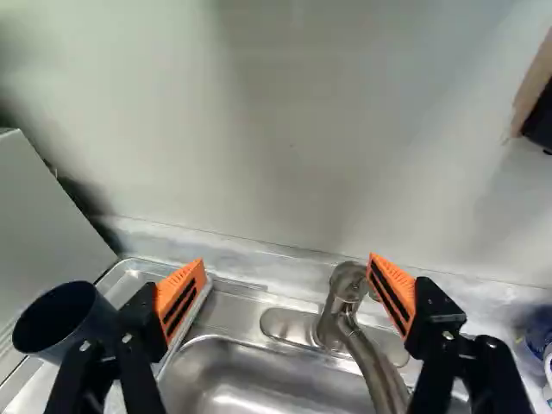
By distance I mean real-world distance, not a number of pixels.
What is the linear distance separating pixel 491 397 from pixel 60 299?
0.421m

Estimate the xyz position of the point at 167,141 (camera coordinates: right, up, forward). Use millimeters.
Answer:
(-179, 113, 318)

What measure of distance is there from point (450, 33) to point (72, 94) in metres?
0.485

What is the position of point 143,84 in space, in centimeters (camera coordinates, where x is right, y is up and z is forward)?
(-18.5, 17.3, 26.9)

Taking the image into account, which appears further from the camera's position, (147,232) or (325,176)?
(147,232)

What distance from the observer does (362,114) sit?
0.774ft

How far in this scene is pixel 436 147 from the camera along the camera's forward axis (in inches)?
9.48

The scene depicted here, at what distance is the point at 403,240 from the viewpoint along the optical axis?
0.338 meters

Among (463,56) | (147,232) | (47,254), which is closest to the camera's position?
(463,56)

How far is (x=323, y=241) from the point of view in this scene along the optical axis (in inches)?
15.00

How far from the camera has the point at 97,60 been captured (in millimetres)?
261

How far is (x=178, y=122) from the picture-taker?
11.55 inches

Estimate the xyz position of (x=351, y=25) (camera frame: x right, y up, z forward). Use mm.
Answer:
(63, 178, 191)

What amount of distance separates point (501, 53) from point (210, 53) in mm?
287

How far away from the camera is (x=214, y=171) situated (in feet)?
1.097

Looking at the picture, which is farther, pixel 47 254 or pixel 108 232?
pixel 108 232

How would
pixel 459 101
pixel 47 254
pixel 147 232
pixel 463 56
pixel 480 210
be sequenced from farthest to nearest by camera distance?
1. pixel 147 232
2. pixel 47 254
3. pixel 480 210
4. pixel 459 101
5. pixel 463 56

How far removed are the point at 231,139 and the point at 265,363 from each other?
40.2 cm

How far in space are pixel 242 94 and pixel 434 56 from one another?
0.660 ft

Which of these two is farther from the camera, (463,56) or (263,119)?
(263,119)

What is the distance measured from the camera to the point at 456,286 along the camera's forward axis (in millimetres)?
350

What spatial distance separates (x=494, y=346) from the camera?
0.097 m

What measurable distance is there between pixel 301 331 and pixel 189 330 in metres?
0.207
